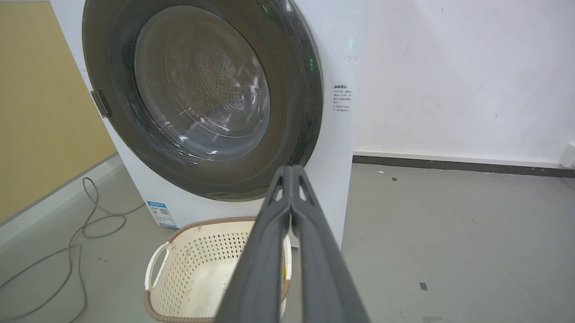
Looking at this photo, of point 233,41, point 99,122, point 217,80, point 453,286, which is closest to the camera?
point 233,41

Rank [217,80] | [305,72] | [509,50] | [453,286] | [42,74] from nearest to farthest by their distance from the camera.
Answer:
[305,72] < [217,80] < [453,286] < [509,50] < [42,74]

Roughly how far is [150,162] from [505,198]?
1.18m

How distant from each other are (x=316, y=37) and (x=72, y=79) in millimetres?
1121

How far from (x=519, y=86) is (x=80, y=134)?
176.4 centimetres

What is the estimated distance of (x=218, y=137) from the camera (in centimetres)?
53.0

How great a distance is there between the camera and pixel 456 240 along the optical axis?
2.160 ft

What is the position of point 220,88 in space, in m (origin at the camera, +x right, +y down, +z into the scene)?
(-0.141, -0.153, 0.473)

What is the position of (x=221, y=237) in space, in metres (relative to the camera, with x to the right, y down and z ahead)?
(-0.179, 0.216, 0.608)

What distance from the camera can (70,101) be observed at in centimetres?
90.7

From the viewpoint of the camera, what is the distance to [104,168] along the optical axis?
3.613 ft

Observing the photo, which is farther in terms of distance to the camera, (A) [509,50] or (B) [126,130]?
(A) [509,50]

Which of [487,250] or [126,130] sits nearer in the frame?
[126,130]

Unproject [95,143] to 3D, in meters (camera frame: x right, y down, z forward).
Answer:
(-0.920, -0.079, 1.041)

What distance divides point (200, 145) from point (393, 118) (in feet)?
2.41

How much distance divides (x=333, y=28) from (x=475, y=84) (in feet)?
2.42

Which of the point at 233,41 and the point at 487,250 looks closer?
the point at 233,41

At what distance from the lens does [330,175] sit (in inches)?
18.69

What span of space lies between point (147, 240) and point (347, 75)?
80.1 cm

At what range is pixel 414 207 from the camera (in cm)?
78.5

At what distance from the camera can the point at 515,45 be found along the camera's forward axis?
0.67 metres

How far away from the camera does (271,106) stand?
40.3 cm

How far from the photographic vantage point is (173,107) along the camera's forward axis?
514 millimetres
